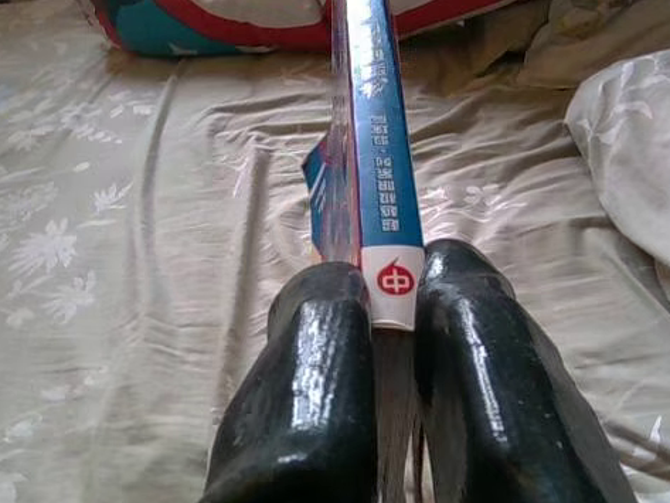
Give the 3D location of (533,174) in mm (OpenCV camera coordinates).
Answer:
(214, -82, 598)

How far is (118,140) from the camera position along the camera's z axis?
31.59 inches

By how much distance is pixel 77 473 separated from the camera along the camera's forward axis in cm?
42.3

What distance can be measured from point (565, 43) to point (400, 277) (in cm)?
73.0

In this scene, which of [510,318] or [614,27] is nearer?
[510,318]

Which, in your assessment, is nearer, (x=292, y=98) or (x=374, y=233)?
(x=374, y=233)

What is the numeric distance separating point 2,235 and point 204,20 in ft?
1.431

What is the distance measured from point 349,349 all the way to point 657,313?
45.1 cm

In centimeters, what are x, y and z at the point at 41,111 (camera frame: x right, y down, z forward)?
(-45.3, -21.7, 90.6)

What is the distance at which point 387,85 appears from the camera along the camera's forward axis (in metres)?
0.121

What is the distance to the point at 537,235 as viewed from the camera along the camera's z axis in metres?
0.529

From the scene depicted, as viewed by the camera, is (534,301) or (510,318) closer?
(510,318)

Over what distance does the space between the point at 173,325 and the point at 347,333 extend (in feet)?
1.587

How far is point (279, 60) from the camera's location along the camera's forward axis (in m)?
0.890

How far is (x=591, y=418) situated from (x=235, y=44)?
92.1 cm

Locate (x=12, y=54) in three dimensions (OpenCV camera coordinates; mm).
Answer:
(-596, -363, 1088)

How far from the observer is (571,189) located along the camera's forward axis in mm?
564

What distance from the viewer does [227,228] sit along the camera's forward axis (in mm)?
617

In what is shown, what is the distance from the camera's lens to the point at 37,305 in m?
0.579

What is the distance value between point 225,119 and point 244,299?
0.347 meters

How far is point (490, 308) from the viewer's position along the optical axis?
0.226 feet

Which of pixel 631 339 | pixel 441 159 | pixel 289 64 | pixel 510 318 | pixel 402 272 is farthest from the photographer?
pixel 289 64

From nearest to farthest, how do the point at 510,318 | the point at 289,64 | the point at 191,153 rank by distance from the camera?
1. the point at 510,318
2. the point at 191,153
3. the point at 289,64
